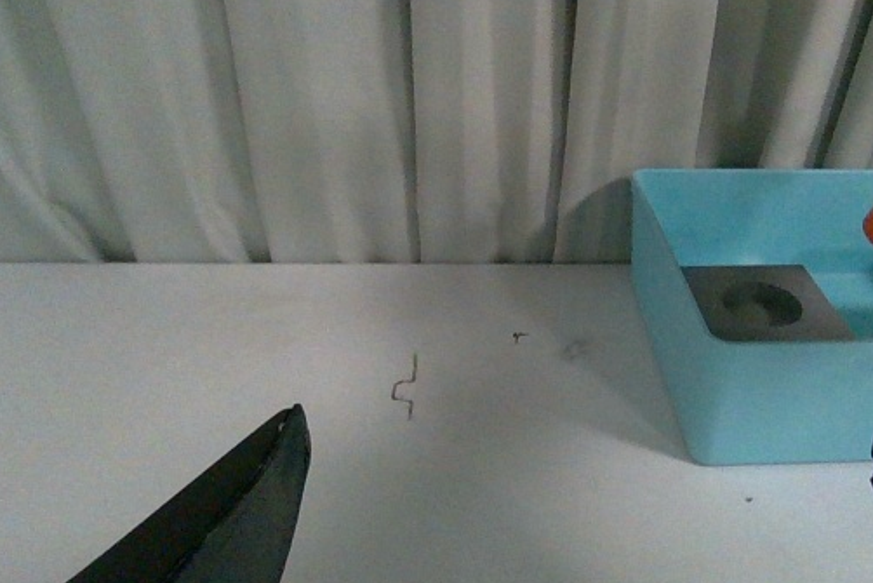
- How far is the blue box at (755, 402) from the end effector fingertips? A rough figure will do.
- 33 cm.
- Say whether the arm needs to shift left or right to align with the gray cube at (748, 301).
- Right.
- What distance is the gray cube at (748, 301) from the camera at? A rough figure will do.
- 46 cm.
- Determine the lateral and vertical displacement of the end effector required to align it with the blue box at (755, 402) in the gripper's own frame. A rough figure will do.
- Right by 13 cm; down by 20 cm.
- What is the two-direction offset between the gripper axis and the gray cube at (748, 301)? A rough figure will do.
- Right by 15 cm; down by 18 cm.
